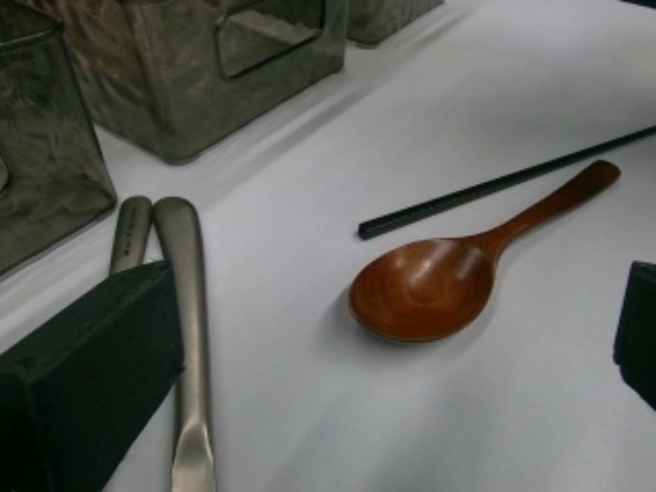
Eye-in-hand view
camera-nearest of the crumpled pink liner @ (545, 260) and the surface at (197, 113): Not in the image
